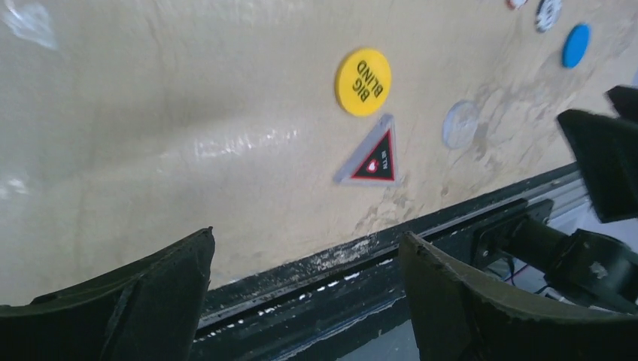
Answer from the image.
What's the straight-line gap from fingertip to the blue disc located at (577, 43)? Roughly is fine. Say it as you would aloud.
=> forty-four centimetres
10 centimetres forward along the gripper axis — would that still leave it short of the round yellow disc located at (364, 74)? True or false?
=> true
Does the round yellow disc located at (364, 74) lie left or right of the jaws?
=> right
